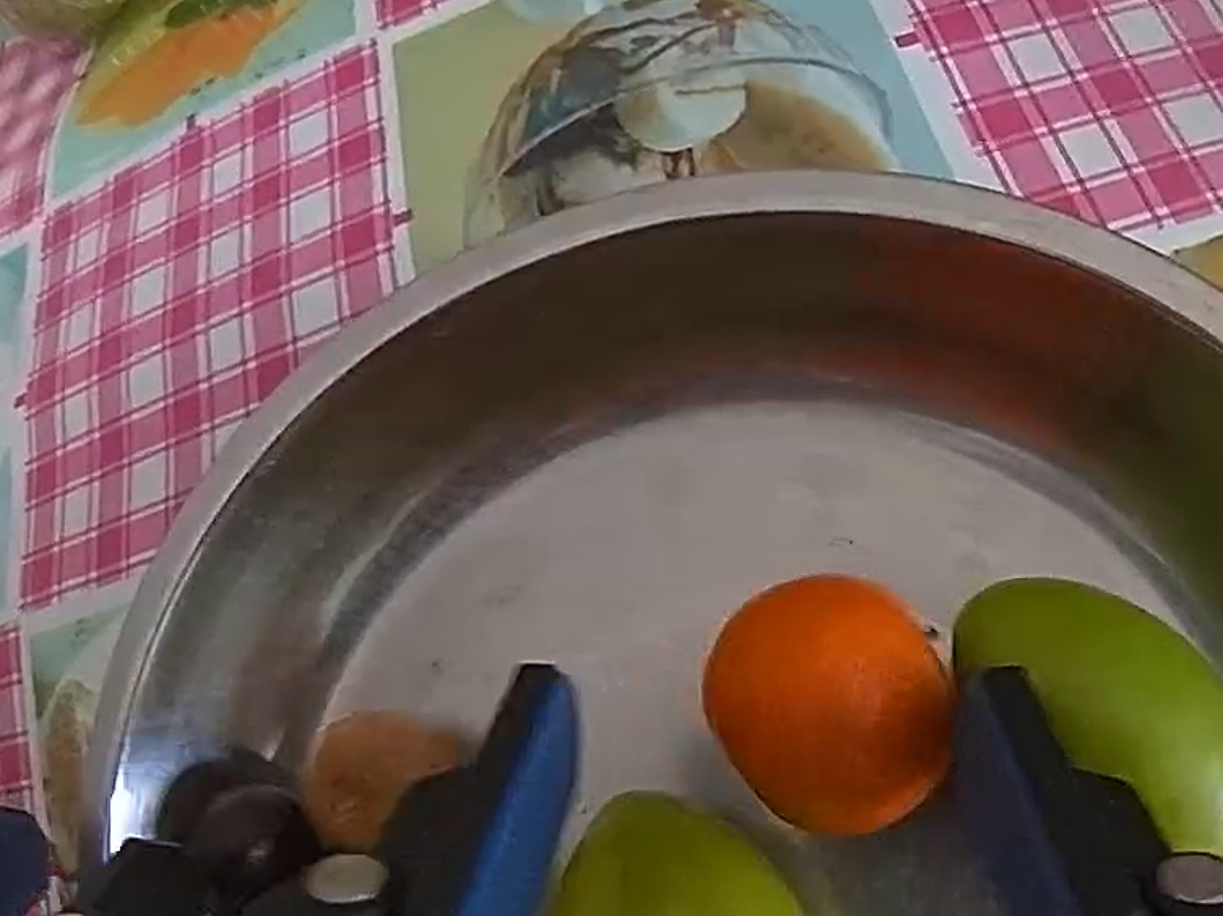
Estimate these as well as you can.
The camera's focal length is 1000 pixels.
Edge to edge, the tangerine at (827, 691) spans 3 cm.
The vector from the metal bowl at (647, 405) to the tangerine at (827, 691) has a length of 7 cm.
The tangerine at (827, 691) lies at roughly 12 cm from the camera.
